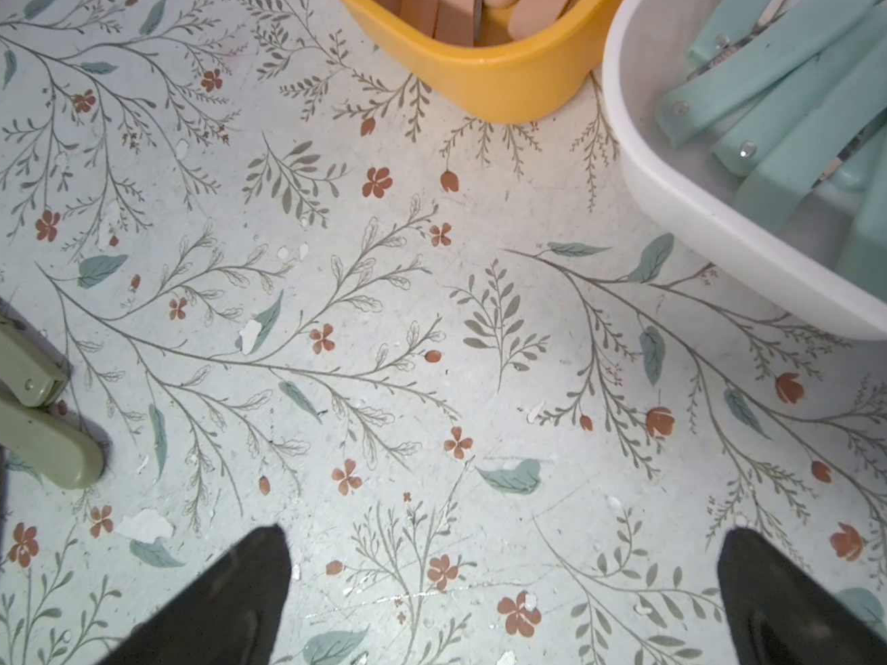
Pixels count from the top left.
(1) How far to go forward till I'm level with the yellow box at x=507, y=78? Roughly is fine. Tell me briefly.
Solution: 0.13 m ahead.
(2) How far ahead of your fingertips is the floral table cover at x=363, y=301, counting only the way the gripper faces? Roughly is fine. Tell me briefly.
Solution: Something like 0.14 m.
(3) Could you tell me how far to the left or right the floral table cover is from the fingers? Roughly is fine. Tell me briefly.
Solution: 0.07 m left, more or less.
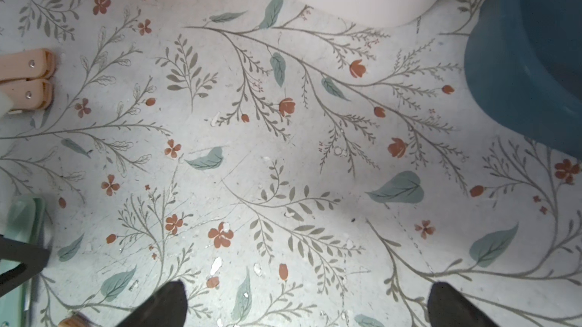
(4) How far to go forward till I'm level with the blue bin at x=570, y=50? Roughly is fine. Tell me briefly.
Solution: 0.10 m ahead.
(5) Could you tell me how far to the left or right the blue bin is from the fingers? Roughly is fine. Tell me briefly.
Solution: 0.16 m right, more or less.
